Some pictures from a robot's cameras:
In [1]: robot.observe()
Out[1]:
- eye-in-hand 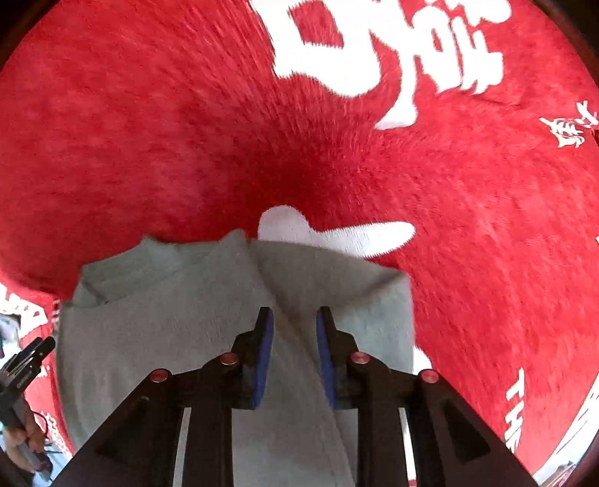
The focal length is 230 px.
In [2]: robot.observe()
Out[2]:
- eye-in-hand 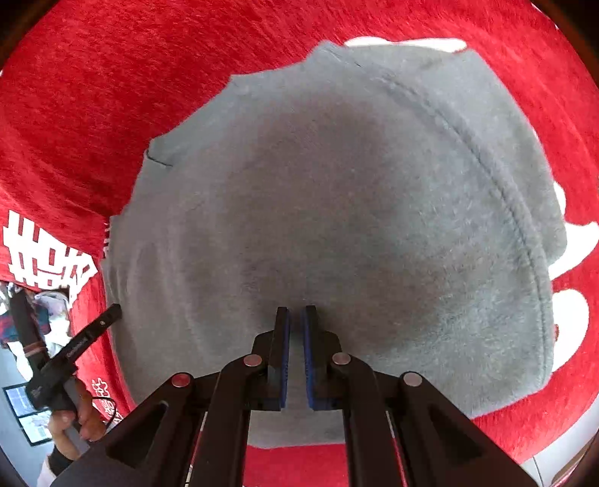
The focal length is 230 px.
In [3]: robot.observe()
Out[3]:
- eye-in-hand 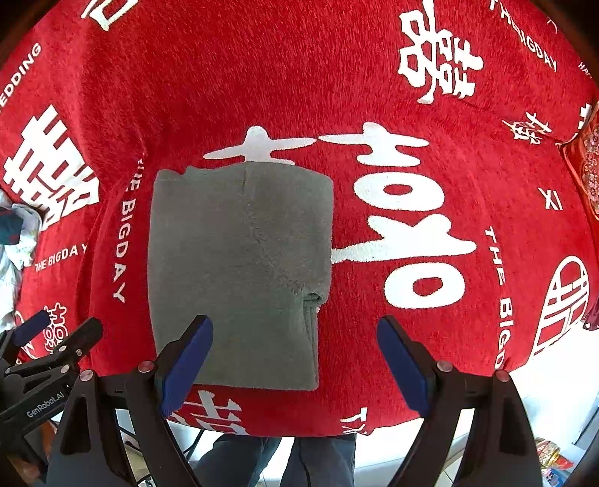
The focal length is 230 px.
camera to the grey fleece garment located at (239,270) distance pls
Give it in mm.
around 240 mm
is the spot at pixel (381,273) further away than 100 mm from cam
yep
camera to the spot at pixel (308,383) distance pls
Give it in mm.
around 201 mm
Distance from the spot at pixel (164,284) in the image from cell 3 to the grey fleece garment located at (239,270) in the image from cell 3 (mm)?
around 103 mm
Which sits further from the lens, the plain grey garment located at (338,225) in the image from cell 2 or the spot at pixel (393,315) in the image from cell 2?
the plain grey garment located at (338,225) in the image from cell 2
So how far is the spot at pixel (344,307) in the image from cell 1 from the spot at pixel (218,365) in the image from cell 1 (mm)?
around 82 mm
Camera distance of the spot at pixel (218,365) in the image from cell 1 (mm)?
around 74 mm
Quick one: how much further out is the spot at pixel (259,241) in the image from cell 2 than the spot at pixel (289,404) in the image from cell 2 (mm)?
around 37 mm
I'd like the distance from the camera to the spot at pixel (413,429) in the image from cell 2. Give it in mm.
around 43 mm
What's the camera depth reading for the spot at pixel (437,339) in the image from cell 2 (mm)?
around 94 mm
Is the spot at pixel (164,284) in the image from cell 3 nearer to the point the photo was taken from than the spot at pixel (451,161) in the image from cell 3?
yep
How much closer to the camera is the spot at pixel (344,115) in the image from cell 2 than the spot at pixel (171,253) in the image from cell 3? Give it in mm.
120 mm
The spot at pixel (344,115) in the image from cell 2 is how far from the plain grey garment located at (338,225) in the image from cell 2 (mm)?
around 79 mm
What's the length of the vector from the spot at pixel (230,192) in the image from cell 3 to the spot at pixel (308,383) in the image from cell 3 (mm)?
around 237 mm
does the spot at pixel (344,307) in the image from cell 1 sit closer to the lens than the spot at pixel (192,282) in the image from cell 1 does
yep
